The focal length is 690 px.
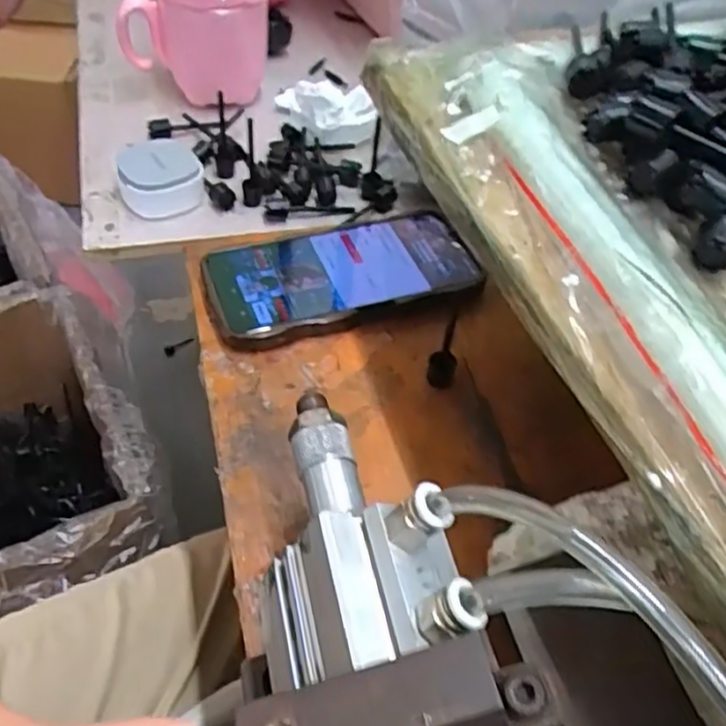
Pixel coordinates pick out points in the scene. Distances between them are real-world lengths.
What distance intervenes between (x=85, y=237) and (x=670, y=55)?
0.348 meters

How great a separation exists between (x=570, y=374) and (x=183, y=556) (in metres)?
0.349

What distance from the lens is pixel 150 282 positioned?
1286mm

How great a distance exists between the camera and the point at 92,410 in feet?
2.218

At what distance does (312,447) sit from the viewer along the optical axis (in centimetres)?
26.8

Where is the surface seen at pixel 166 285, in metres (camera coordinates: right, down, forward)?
(-0.373, -0.148, 1.298)

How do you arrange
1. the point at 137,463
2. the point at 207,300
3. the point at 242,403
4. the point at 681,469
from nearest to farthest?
the point at 681,469, the point at 242,403, the point at 207,300, the point at 137,463

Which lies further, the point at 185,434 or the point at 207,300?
the point at 185,434

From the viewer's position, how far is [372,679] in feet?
0.609

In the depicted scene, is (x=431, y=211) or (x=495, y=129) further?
(x=431, y=211)

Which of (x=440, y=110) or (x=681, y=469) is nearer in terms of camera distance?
(x=681, y=469)

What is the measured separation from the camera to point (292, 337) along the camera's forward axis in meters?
0.395

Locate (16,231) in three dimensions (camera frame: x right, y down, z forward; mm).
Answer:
(-431, -164, 845)

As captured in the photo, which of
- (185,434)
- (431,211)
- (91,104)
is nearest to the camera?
(431,211)

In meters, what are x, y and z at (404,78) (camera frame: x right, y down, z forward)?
(0.020, -0.136, 0.331)

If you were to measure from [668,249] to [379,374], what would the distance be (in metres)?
0.177

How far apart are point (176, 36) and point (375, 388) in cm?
34.9

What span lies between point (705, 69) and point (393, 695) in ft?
0.925

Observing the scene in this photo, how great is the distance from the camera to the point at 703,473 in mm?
188

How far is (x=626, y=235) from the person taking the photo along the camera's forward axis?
238 mm

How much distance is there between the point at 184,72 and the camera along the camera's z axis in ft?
1.963

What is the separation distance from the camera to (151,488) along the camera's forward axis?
626mm

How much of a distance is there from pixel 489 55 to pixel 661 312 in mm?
164
